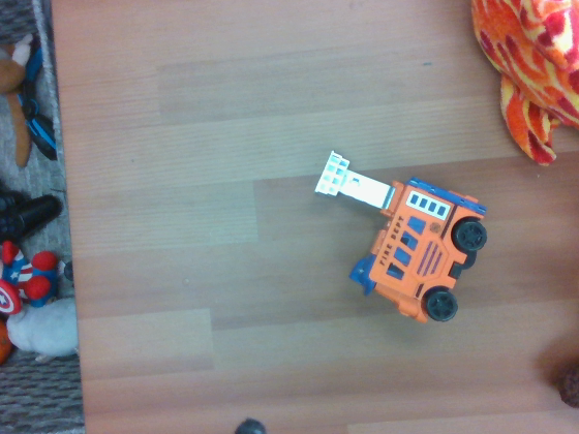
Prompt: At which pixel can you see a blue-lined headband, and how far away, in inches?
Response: No blue-lined headband in this image

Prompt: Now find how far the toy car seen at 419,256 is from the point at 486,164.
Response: 3.2 inches

